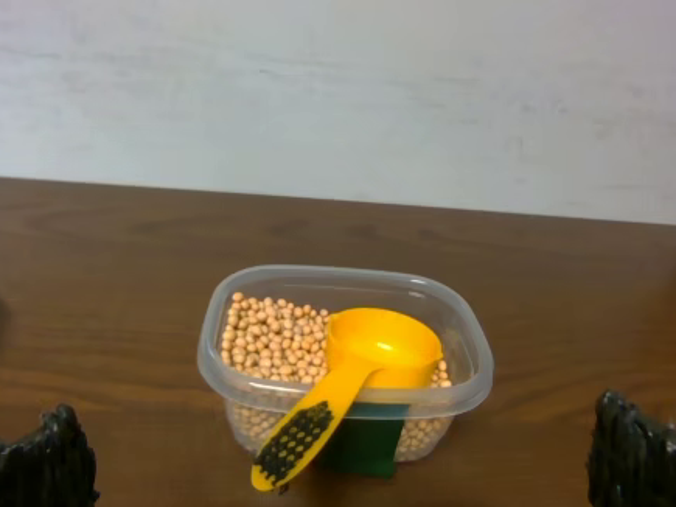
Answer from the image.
(1) Do we move right or left to line up with the scoop at 384,347?
Solution: Right
(2) How far does the hand have to reach forward to get level with the scoop at 384,347?
Solution: 18.0 centimeters
